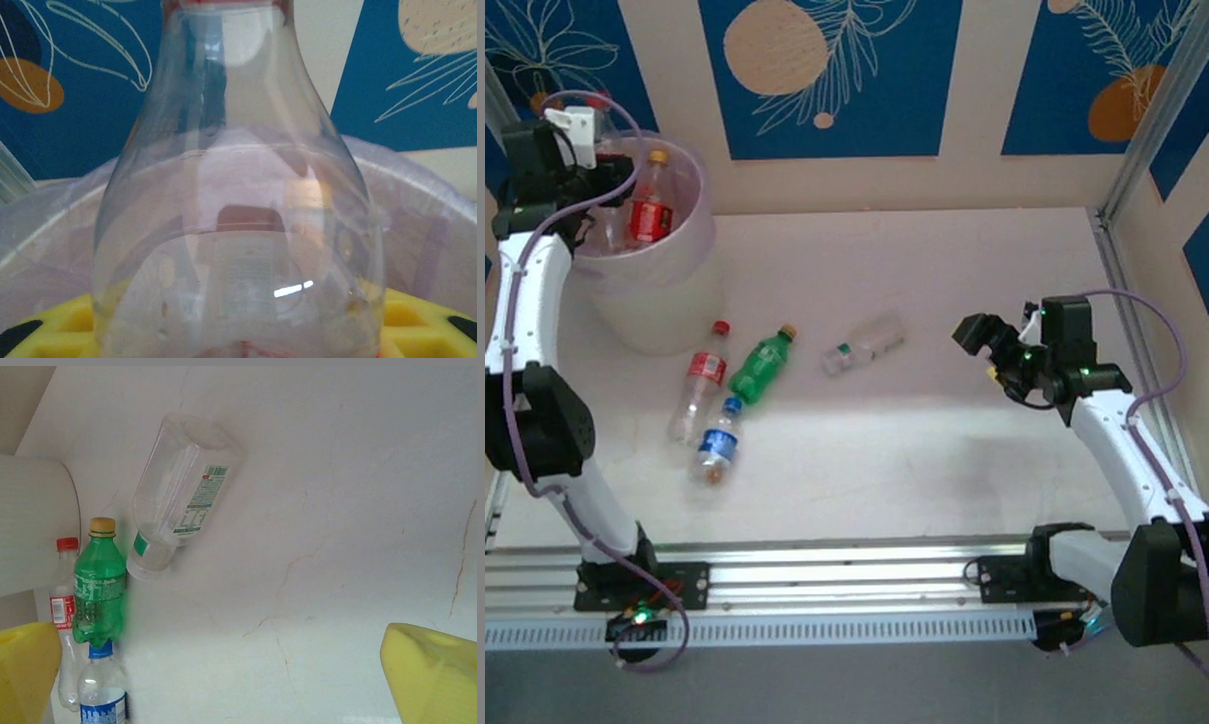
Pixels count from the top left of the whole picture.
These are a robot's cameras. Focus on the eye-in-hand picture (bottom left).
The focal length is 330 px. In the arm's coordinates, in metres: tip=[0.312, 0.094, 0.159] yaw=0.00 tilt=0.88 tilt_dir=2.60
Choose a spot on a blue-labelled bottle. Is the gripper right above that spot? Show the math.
Blue-labelled bottle: at (101, 694)
Spot straight below the gripper: (399, 568)
Gap right in the picture ≈ -0.333 m
Gap up in the picture ≈ -0.208 m
Picture right, in the arm's axes = (cos(yaw), sin(yaw)) = (cos(0.00), sin(0.00)) = (1.000, 0.000)
Picture up, in the arm's axes = (-sin(yaw), cos(yaw)) = (0.000, 1.000)
Move = gap right × picture right + gap up × picture up = -0.333 × (1.000, 0.000) + (-0.208) × (0.000, 1.000) = (-0.333, -0.208) m
Target = tip + move = (0.312, 0.094) + (-0.333, -0.208) = (-0.021, -0.114) m
Length of the move = √((-0.333)² + (-0.208)²) = 0.393 m
Lined up (within 0.02 m)? 0.393 ≥ 0.02, so no
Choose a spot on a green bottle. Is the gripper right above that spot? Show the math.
Green bottle: at (100, 584)
Spot straight below the gripper: (399, 568)
Gap right in the picture ≈ -0.322 m
Gap up in the picture ≈ -0.063 m
Picture right, in the arm's axes = (cos(yaw), sin(yaw)) = (cos(0.00), sin(0.00)) = (1.000, 0.000)
Picture up, in the arm's axes = (-sin(yaw), cos(yaw)) = (0.000, 1.000)
Move = gap right × picture right + gap up × picture up = -0.322 × (1.000, 0.000) + (-0.063) × (0.000, 1.000) = (-0.322, -0.063) m
Target = tip + move = (0.312, 0.094) + (-0.322, -0.063) = (-0.010, 0.031) m
Length of the move = √((-0.322)² + (-0.063)²) = 0.328 m
Lined up (within 0.02 m)? 0.328 ≥ 0.02, so no
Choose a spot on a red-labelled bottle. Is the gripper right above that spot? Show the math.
Red-labelled bottle: at (62, 606)
Spot straight below the gripper: (399, 568)
Gap right in the picture ≈ -0.409 m
Gap up in the picture ≈ -0.107 m
Picture right, in the arm's axes = (cos(yaw), sin(yaw)) = (cos(0.00), sin(0.00)) = (1.000, 0.000)
Picture up, in the arm's axes = (-sin(yaw), cos(yaw)) = (0.000, 1.000)
Move = gap right × picture right + gap up × picture up = -0.409 × (1.000, 0.000) + (-0.107) × (0.000, 1.000) = (-0.409, -0.107) m
Target = tip + move = (0.312, 0.094) + (-0.409, -0.107) = (-0.097, -0.013) m
Length of the move = √((-0.409)² + (-0.107)²) = 0.423 m
Lined up (within 0.02 m)? 0.423 ≥ 0.02, so no
